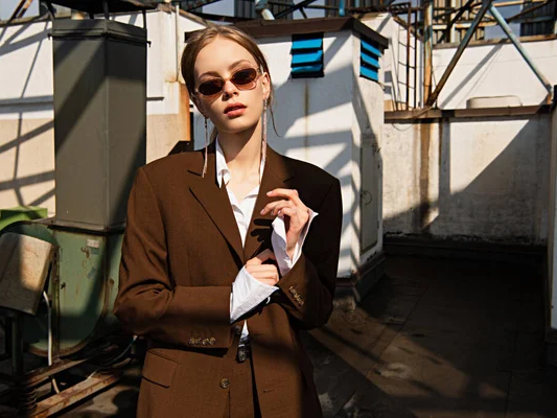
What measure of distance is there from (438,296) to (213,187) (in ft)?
22.0

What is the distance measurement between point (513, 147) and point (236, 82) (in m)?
9.12

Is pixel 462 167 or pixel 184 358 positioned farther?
pixel 462 167

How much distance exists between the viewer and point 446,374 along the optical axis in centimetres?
536

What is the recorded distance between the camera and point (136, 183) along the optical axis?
1.85 m

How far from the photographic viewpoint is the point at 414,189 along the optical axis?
34.9 ft

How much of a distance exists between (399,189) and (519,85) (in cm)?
595

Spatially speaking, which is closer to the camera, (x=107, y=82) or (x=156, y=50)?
(x=107, y=82)

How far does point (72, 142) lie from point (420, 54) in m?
11.8

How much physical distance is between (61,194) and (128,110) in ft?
2.89

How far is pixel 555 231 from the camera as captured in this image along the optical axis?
543cm

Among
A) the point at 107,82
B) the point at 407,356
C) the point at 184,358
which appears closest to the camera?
the point at 184,358

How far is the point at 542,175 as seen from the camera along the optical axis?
9731mm

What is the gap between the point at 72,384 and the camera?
504cm

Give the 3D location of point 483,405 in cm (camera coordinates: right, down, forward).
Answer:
(162, 155, 470)

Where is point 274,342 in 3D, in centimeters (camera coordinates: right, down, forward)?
(-1, 41, 180)

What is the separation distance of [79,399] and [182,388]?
3209 mm

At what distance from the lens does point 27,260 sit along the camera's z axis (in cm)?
430

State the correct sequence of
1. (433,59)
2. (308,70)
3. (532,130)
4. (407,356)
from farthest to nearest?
(433,59)
(532,130)
(308,70)
(407,356)

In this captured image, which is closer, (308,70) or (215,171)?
(215,171)

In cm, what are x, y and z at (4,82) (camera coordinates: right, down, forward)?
(-548, -254, 1172)

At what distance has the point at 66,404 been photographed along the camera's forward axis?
173 inches

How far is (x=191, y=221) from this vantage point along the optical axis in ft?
5.89
